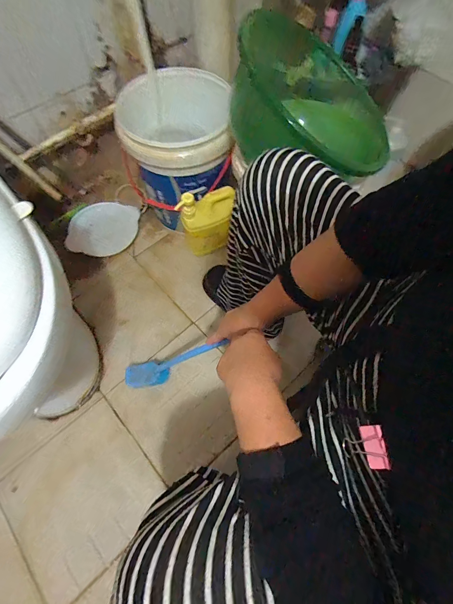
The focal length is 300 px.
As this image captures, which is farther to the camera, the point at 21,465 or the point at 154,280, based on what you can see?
the point at 154,280

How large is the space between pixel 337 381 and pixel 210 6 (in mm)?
1054

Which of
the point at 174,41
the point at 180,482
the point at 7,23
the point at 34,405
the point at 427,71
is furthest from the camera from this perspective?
the point at 174,41

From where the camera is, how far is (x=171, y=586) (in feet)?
0.795

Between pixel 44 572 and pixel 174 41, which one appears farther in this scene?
pixel 174 41

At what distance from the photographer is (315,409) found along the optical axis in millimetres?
382

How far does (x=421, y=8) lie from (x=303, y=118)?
0.333 m

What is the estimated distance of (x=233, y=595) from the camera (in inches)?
9.83

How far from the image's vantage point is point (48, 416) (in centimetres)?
73.7

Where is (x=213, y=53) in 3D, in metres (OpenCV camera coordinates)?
(-0.043, -0.792, 0.960)

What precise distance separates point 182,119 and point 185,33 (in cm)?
27.0

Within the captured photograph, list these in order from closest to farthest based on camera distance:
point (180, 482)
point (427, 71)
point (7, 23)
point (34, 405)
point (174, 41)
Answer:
point (180, 482), point (34, 405), point (7, 23), point (427, 71), point (174, 41)

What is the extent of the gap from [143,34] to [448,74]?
783 millimetres

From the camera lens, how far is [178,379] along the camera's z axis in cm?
78.1

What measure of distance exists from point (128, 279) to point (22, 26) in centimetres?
63.4

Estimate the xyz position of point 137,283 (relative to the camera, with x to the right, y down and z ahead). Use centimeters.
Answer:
(-26.9, -5.5, 91.3)

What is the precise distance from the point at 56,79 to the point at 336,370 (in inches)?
38.90

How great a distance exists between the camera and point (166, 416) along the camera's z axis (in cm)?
75.3

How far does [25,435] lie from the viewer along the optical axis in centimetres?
72.4

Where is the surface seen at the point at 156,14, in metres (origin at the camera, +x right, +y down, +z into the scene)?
(-0.199, -0.817, 0.859)

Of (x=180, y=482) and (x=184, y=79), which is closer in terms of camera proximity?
(x=180, y=482)

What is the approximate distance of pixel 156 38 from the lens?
91.2 centimetres

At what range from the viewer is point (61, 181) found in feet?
3.203
